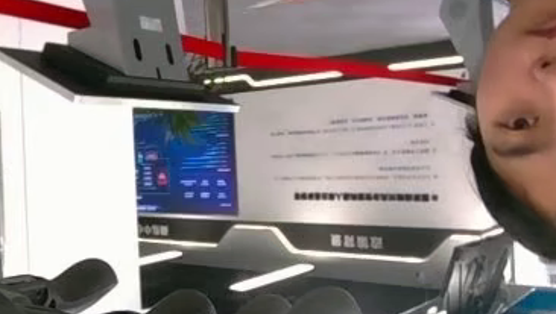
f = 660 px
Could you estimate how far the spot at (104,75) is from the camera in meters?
The camera depth at the spot at (104,75) is 1.23 metres.

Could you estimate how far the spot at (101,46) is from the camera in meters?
The camera depth at the spot at (101,46) is 1.29 metres.

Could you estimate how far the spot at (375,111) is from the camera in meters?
The camera depth at the spot at (375,111) is 6.35 metres.

